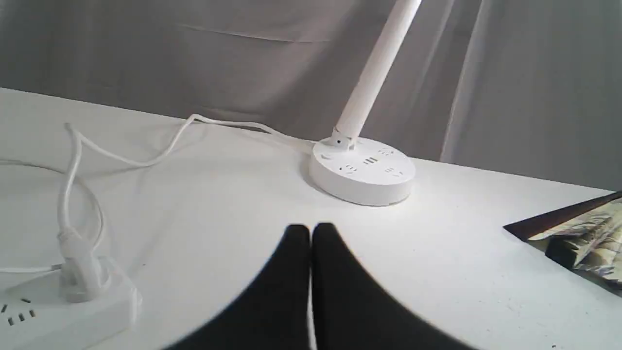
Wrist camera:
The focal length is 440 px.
**Question:** If this photo were printed on thin paper, held up to a light and viewed from the back, on which side would the plug @ [78, 277] be: left or right?
**Answer:** right

**Question:** Suppose someone nudged the plug @ [78, 277] farther from the gripper. In the camera's view, would it shift right or left?
**Answer:** left

